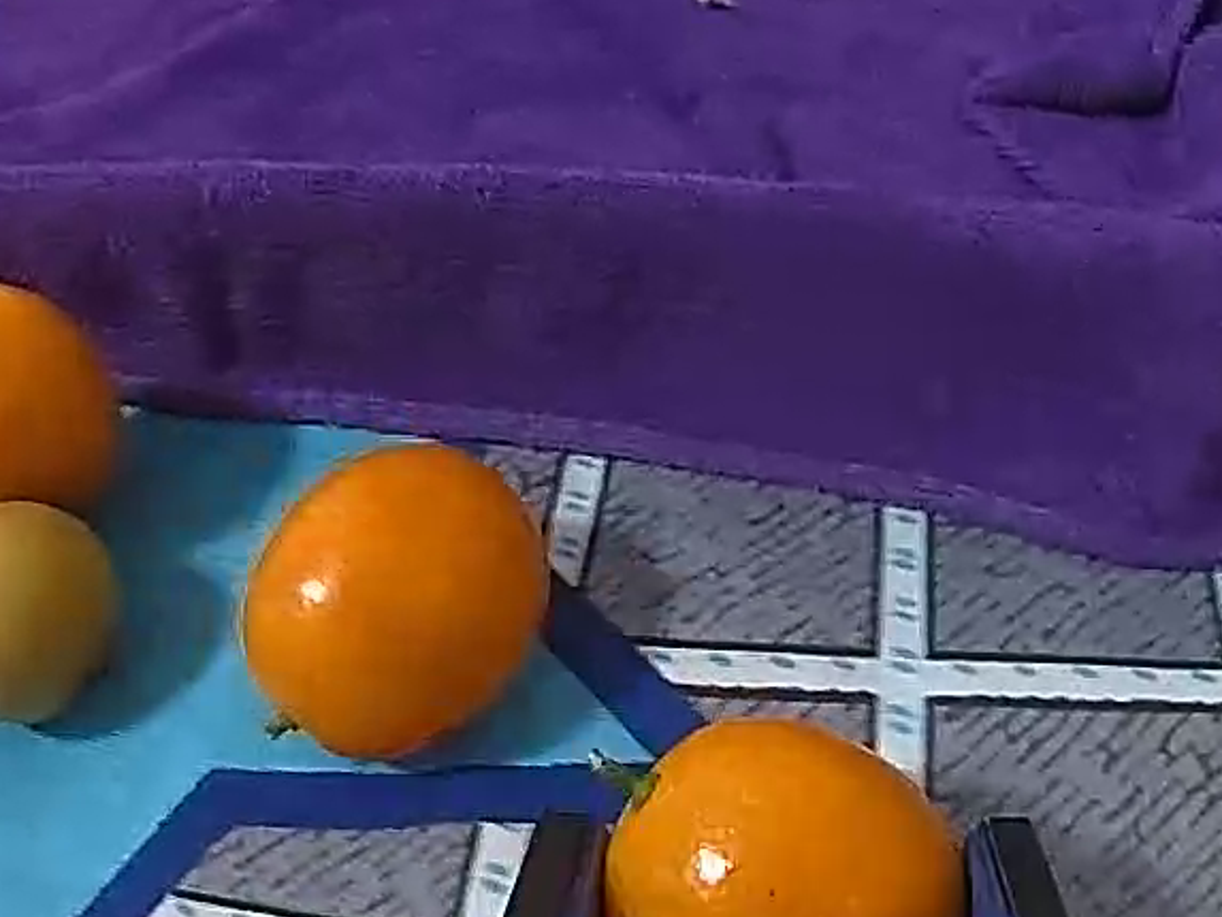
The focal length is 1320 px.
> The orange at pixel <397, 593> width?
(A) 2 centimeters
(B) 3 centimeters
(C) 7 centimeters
B
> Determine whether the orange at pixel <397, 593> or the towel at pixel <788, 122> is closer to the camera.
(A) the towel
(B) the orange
B
